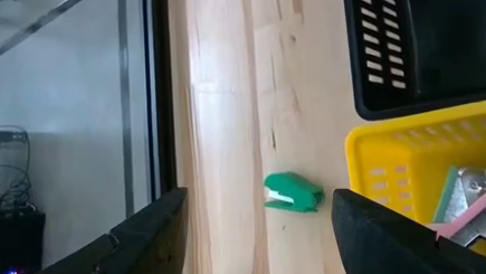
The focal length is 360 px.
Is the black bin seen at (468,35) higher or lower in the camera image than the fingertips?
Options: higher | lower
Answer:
higher
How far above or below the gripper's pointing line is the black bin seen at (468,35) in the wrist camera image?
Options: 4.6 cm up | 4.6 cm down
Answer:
4.6 cm up
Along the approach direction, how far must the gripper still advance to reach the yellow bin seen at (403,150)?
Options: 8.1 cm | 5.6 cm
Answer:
8.1 cm
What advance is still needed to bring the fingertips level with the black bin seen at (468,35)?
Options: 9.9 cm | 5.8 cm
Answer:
9.9 cm
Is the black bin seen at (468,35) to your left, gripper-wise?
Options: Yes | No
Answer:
No
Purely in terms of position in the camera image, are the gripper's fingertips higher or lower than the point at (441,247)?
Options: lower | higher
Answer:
higher
